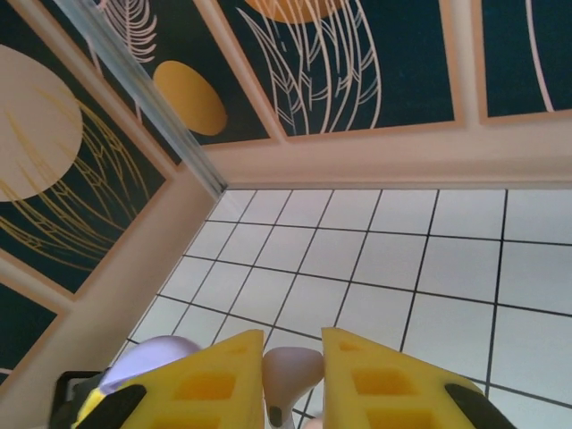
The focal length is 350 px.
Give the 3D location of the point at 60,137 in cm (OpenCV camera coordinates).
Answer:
(-41.2, -14.8, 63.9)

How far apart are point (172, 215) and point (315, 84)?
46.3cm

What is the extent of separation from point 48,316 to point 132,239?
0.686 feet

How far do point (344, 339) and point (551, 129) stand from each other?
21.57 inches

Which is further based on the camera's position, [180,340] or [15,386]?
[15,386]

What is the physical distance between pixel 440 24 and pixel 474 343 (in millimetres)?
395

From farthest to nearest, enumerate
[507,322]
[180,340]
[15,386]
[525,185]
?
[15,386] → [525,185] → [507,322] → [180,340]

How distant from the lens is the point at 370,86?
1.779ft

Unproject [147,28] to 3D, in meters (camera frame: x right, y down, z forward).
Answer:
(-0.252, -0.346, 0.637)

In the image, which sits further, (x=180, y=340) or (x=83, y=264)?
(x=83, y=264)

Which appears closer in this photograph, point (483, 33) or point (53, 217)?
point (483, 33)

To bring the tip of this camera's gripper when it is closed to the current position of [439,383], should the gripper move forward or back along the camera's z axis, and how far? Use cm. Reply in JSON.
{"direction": "back", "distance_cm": 3.0}

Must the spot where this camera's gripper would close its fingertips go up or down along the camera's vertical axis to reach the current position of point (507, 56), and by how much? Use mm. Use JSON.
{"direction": "up", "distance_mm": 234}

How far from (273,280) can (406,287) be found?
0.230 meters

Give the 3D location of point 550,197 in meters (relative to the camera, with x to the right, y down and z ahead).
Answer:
(0.381, -0.031, 0.504)

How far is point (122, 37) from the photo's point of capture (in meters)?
0.678

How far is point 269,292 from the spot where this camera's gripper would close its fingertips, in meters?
0.527

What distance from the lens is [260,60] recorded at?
23.20 inches

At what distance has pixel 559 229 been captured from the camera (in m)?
0.469

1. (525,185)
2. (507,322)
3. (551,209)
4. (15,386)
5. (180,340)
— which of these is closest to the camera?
(180,340)

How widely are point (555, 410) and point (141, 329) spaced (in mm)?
648

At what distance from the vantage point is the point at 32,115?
60.4cm

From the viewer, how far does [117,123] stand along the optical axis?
722 millimetres

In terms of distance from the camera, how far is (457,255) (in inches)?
20.00

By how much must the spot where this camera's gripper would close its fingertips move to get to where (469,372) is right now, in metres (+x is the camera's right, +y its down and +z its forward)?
(0.211, 0.144, 0.313)

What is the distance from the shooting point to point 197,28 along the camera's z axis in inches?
23.27

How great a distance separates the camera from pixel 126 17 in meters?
0.636
